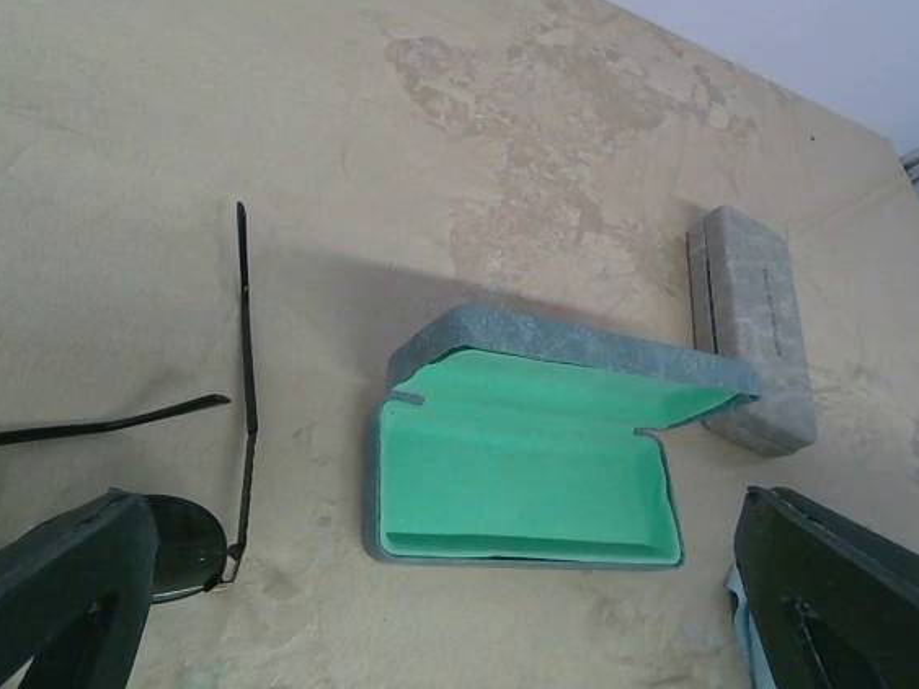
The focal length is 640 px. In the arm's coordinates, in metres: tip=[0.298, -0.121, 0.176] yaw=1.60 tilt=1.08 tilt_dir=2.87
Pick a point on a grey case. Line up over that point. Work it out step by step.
Grey case: at (741, 281)
Going straight down, the gripper lands at: (224, 620)
Gap right in the picture ≈ 0.281 m
Gap up in the picture ≈ 0.202 m
Picture right, in the arm's axes = (cos(yaw), sin(yaw)) = (cos(1.60), sin(1.60)) = (-0.029, 1.000)
Picture up, in the arm's axes = (-sin(yaw), cos(yaw)) = (-1.000, -0.029)
Move = gap right × picture right + gap up × picture up = 0.281 × (-0.029, 1.000) + 0.202 × (-1.000, -0.029) = (-0.210, 0.275) m
New position = tip + move = (0.298, -0.121) + (-0.210, 0.275) = (0.088, 0.154) m
Distance to move = √((-0.210)² + 0.275²) = 0.346 m
Lined up before moving (within 0.02 m)? 0.346 ≥ 0.02, so no
